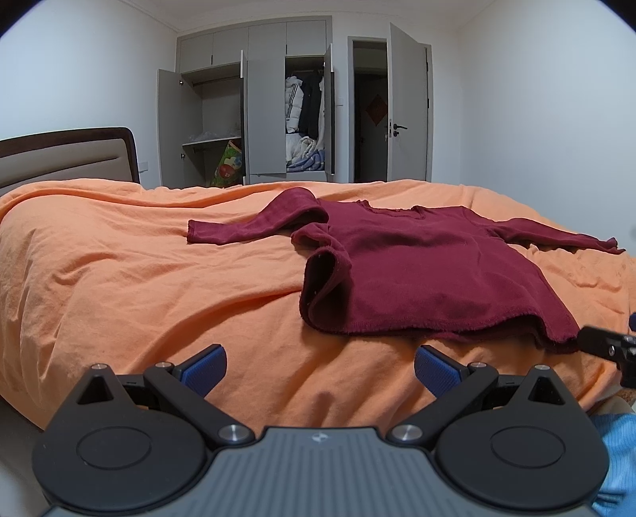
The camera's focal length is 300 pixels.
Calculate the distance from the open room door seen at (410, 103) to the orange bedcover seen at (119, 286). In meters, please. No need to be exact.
2.9 m
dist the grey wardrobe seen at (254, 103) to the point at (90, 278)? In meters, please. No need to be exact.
3.0 m
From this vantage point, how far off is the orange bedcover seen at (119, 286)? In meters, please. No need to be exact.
0.3 m
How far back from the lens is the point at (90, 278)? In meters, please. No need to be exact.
0.3 m
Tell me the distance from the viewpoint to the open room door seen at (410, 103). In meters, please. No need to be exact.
2.4 m
